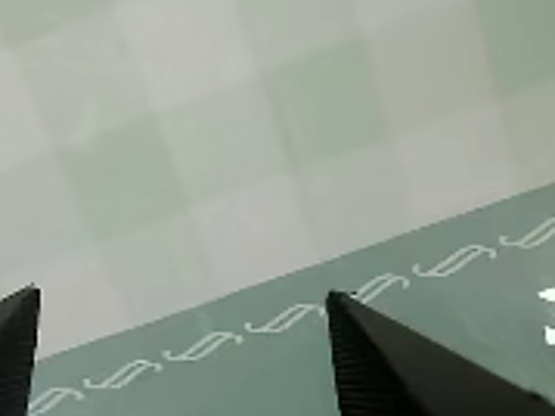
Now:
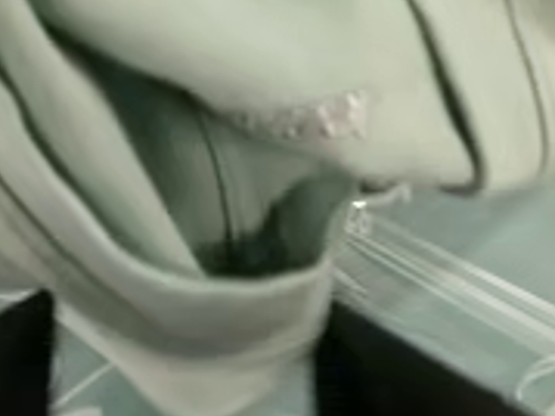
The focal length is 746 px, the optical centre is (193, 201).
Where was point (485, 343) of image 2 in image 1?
out of view
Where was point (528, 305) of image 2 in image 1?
out of view
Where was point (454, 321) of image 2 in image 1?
out of view
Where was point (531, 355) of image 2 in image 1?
out of view
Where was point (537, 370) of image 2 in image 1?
out of view
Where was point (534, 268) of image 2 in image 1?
out of view
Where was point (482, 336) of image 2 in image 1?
out of view
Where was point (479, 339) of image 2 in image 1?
out of view
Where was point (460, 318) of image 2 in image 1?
out of view
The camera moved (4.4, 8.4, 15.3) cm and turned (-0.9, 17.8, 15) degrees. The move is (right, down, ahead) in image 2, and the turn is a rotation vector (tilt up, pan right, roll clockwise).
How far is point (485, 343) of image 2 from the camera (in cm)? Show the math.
Same point in image 1: out of view, so can't triangulate
Depth ≈ 25.1 cm
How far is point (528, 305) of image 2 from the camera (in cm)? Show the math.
Same point in image 1: out of view, so can't triangulate
Depth ≈ 25.5 cm
